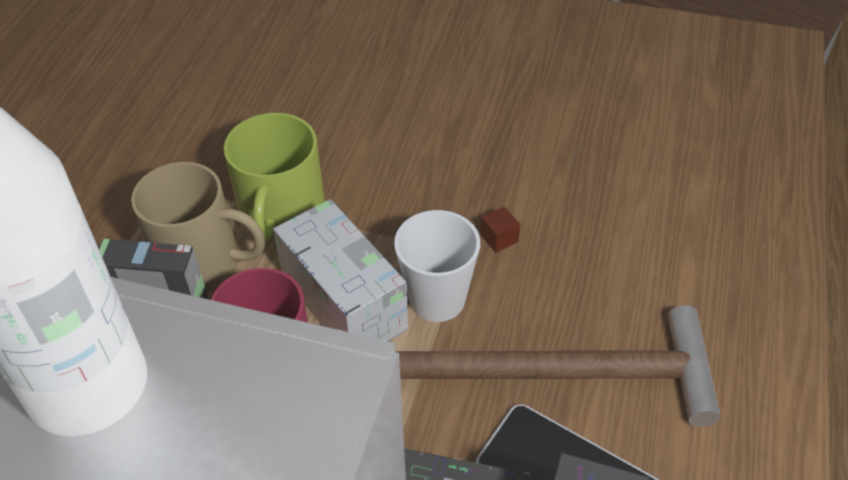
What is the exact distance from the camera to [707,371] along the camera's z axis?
824 mm

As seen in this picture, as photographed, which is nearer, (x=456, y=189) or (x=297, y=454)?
(x=297, y=454)

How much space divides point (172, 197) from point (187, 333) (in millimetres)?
452

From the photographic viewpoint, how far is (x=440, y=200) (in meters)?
0.99

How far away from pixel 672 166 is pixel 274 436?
0.69 m

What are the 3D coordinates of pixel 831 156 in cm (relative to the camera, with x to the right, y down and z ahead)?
(96.2, -19.7, 223.1)

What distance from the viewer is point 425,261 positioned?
903 mm

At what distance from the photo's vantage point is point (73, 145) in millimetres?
1051

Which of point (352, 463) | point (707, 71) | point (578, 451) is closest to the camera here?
point (352, 463)

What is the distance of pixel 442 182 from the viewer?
100.9 cm

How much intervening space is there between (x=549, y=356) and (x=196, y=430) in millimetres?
441

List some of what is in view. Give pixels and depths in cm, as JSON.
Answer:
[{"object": "box", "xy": [342, 274], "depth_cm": 83.4}, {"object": "cup", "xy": [437, 253], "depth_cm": 90.0}]

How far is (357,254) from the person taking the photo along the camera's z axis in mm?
849

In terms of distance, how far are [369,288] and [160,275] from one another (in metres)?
0.18

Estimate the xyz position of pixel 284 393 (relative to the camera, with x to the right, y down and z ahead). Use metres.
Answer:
(-0.069, 0.075, 0.465)

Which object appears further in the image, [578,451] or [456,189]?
[456,189]

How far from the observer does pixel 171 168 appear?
2.917 ft

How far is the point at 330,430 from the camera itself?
0.45m
